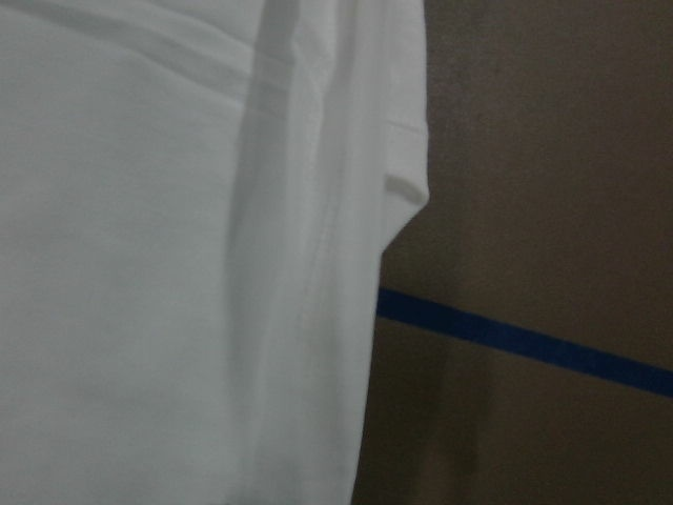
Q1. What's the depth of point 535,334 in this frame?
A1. Point 535,334 appears at a camera distance of 178 mm.

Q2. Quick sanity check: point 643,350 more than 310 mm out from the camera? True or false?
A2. False.

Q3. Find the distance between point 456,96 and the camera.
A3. The depth of point 456,96 is 181 mm.

